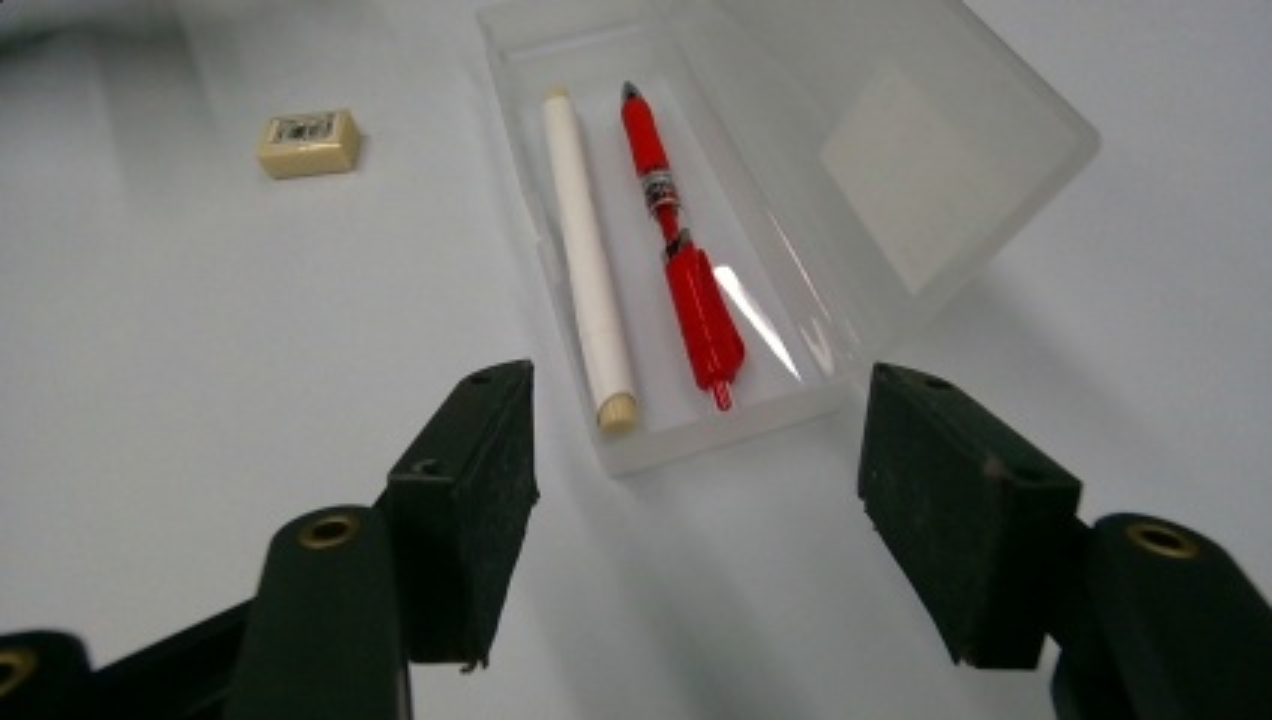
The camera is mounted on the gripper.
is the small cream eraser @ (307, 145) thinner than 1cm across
nope
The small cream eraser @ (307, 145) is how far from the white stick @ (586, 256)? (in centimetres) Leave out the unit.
12.3
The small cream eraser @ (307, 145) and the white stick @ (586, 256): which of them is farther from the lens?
small cream eraser
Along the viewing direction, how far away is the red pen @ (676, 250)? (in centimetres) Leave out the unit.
20.4
